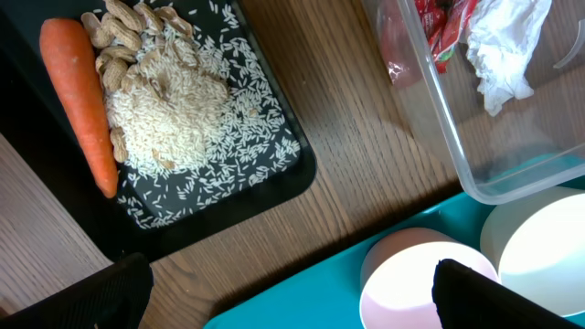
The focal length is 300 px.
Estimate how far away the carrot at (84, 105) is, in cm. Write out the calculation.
Real size ≈ 13.3 cm
Edge pixels: (56, 19), (114, 195)
Size in pixels = √((114 − 56)² + (195 − 19)²) = 185 px
Distance = focal length × real size ÷ size in pixels = 300 × 13.3 ÷ 185 = 21.6 cm
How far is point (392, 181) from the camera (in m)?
0.271
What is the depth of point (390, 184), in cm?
27.1
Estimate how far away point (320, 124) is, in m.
0.251
